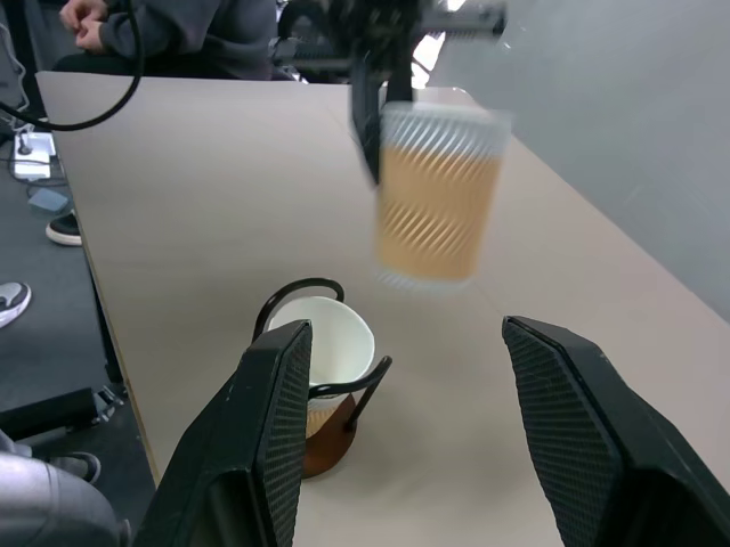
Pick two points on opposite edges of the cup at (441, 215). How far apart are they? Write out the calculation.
Physical size: about 9.6 cm
Opposite edges: (438, 286), (447, 106)
Apparent size = sqrt((447 - 438)^2 + (286 - 106)^2) = 180 px
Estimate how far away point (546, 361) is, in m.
0.08
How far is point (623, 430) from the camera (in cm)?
6.3
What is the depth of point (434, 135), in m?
0.21
